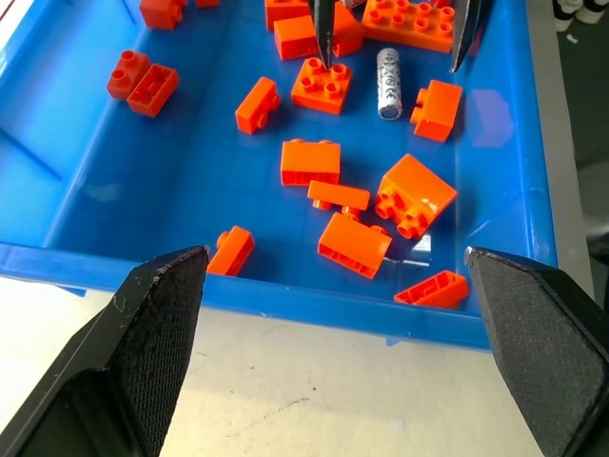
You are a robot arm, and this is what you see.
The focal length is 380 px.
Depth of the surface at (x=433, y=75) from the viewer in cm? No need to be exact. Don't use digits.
Twenty-three centimetres.
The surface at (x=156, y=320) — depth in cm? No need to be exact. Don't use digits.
Seven centimetres.
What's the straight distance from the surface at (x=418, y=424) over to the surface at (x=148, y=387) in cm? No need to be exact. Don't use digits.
Thirteen centimetres.
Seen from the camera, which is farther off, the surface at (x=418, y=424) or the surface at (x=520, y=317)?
The surface at (x=418, y=424).
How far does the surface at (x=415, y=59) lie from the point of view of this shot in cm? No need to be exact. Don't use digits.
Twenty-four centimetres.
